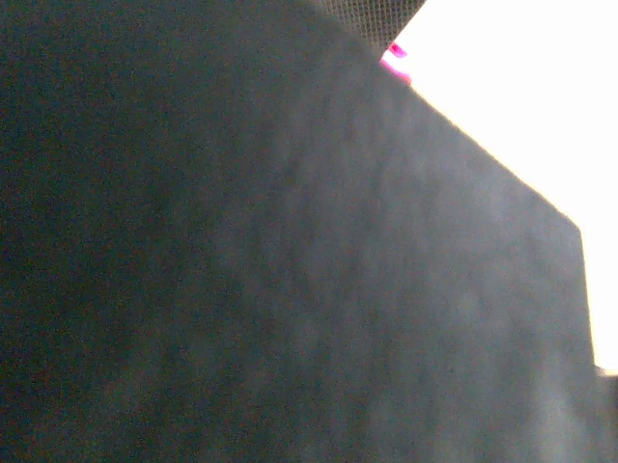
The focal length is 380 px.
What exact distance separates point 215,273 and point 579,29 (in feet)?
1.102

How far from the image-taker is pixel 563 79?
0.226 m

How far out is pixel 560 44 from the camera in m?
0.245

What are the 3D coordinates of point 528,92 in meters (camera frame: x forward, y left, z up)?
(0.220, -0.127, 0.085)

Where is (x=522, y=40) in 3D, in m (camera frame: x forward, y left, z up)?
(0.247, -0.139, 0.129)

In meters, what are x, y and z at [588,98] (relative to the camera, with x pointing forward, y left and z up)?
(0.218, -0.161, 0.080)

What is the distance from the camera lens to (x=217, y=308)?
12mm

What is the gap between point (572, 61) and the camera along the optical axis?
0.236m

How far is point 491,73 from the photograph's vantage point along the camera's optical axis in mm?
226

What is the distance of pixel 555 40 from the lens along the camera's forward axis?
0.247 m

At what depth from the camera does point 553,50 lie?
242mm

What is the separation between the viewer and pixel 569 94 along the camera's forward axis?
0.720ft

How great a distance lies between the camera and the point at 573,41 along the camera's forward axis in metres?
0.246
